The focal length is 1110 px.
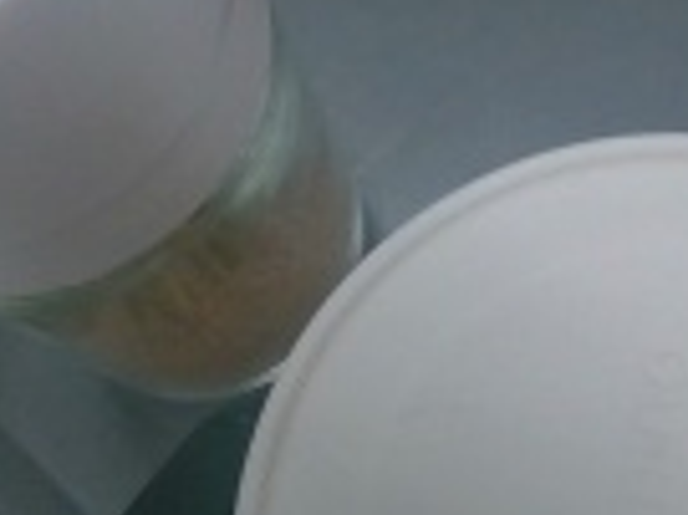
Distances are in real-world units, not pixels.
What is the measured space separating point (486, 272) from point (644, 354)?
0.51 inches

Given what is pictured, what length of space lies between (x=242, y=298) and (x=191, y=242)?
2.3 cm

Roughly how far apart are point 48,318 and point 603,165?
93mm

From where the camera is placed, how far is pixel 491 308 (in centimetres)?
7.9

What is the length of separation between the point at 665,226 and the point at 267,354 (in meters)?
0.120

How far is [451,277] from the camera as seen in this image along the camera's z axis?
0.264 feet

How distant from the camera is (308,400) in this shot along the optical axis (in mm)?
80

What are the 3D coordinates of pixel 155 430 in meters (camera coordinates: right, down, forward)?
(-0.037, 0.035, 0.228)

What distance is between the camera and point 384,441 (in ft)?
0.254

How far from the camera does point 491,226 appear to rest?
0.267 ft

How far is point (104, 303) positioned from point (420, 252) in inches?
3.00

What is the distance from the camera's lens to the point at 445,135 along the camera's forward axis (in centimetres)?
26.4

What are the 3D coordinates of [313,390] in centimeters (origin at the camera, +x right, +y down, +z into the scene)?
(-0.2, 1.0, 8.0)

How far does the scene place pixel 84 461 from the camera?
228 millimetres

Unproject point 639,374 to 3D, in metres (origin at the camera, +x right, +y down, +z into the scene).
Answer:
(0.021, 0.008, 0.076)

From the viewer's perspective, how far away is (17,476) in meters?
0.228

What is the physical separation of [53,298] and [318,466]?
0.075m

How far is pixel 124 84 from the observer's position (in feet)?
0.376
